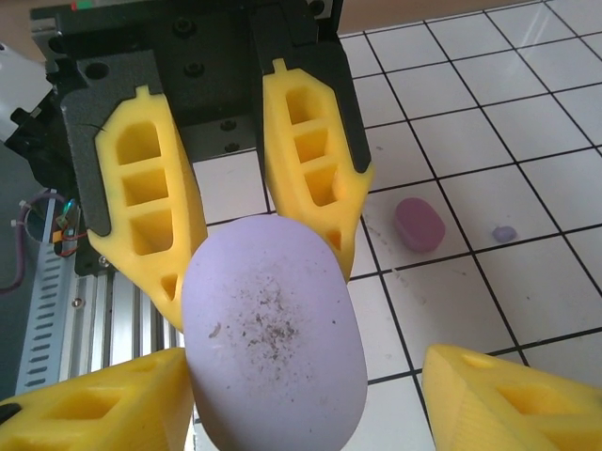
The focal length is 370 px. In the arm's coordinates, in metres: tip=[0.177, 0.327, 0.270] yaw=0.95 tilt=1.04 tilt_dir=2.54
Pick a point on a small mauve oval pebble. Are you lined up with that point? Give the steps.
Small mauve oval pebble: at (419, 224)
Where the gripper would land if lowered straight down: (308, 366)
Error right in the picture ≈ 0.109 m
Error up in the picture ≈ 0.188 m
Picture right, in the arm's axes = (cos(yaw), sin(yaw)) = (cos(0.95), sin(0.95)) = (0.582, 0.813)
Picture up, in the arm's axes = (-sin(yaw), cos(yaw)) = (-0.813, 0.582)
Move = error right × picture right + error up × picture up = 0.109 × (0.582, 0.813) + 0.188 × (-0.813, 0.582) = (-0.089, 0.198) m
New position = tip + move = (0.177, 0.327) + (-0.089, 0.198) = (0.088, 0.525) m
Distance to move = √((-0.089)² + 0.198²) = 0.217 m
Lined up (within 0.02 m)? 0.217 ≥ 0.02, so no
